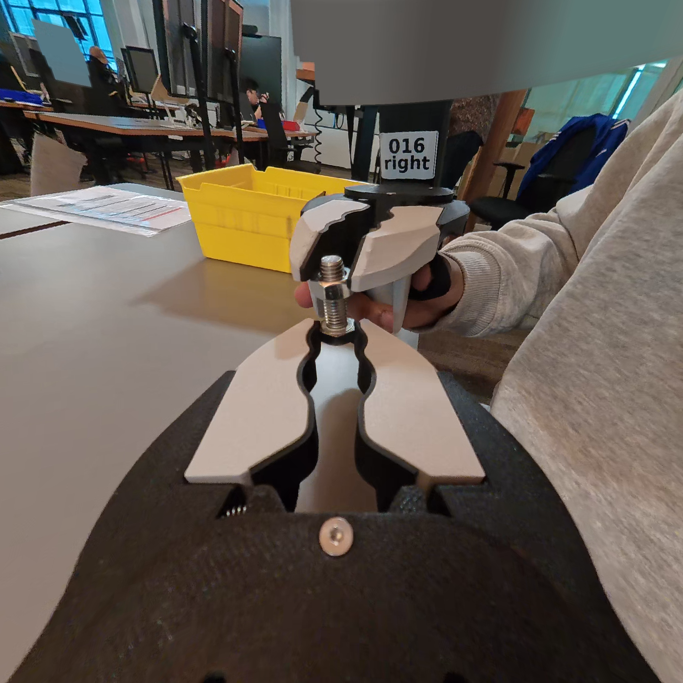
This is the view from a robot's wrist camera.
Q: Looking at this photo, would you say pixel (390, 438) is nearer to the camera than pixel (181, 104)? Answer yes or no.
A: yes
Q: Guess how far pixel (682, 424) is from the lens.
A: 15.1 centimeters
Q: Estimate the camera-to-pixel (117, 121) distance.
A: 203.0 centimeters
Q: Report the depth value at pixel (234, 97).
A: 121.1 centimeters
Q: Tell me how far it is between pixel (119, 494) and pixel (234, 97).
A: 161.9 centimeters
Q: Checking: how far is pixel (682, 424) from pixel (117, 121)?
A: 303.4 centimeters
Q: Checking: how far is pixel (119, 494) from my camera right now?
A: 6.0 centimeters
